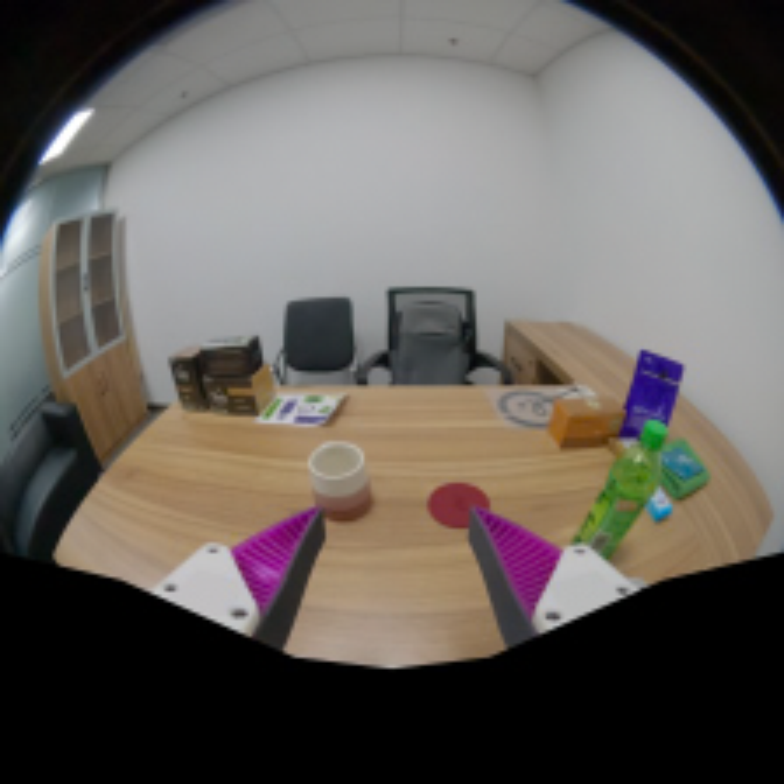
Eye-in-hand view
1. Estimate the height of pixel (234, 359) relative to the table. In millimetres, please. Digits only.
136
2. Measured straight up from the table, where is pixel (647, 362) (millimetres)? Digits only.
171
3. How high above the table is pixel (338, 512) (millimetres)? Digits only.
20
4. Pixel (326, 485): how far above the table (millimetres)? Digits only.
67
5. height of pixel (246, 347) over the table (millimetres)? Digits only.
161
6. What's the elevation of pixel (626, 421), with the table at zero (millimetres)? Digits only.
46
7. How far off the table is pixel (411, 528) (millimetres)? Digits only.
0
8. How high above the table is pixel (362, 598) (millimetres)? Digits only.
0
